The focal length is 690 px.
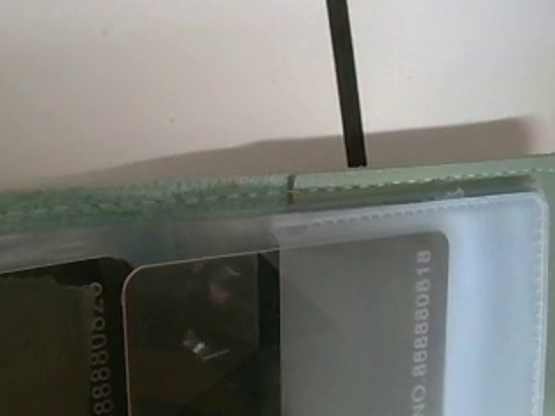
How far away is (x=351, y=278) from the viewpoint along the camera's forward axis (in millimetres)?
101

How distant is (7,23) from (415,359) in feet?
0.250

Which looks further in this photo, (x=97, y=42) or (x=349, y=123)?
(x=349, y=123)

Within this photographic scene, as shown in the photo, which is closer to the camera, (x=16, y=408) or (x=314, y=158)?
(x=16, y=408)

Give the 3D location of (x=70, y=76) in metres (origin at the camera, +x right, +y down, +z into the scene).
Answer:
(-0.028, -0.018, 0.092)

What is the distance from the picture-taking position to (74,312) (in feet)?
0.274

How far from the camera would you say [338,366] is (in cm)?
10.1

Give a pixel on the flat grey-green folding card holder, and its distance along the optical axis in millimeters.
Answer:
(422,191), 113 millimeters

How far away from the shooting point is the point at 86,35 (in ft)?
0.306

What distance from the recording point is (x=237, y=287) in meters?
0.092

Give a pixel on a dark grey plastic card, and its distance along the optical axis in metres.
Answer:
[214, 401], 0.091 metres

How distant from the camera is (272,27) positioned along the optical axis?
107 mm

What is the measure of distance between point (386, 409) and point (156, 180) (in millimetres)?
49

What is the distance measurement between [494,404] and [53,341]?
0.077 m

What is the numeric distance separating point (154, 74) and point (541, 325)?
8.0cm

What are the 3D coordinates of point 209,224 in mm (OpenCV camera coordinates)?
(-9, 2, 94)

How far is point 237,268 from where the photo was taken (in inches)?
3.62

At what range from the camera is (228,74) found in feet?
0.342
